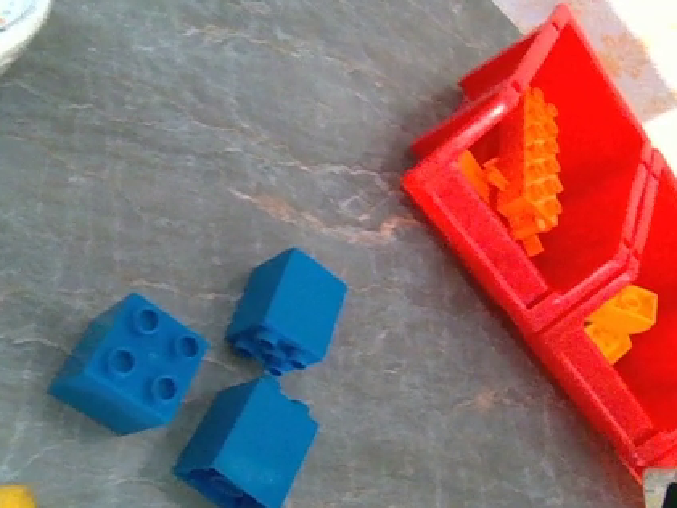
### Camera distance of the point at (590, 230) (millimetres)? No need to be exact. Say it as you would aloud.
three hundred ninety-three millimetres

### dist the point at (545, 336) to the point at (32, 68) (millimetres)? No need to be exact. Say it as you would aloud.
two hundred eighty-nine millimetres

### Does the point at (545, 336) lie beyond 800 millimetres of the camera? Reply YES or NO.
NO

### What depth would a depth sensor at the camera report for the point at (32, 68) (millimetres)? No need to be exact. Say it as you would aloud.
two hundred fifty millimetres

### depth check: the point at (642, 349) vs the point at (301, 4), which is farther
the point at (642, 349)

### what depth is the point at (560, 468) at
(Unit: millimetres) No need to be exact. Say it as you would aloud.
three hundred eighty-seven millimetres

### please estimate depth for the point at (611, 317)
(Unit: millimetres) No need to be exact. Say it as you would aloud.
four hundred twenty-six millimetres

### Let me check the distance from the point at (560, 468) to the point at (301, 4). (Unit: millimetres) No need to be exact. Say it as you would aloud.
three hundred twenty millimetres

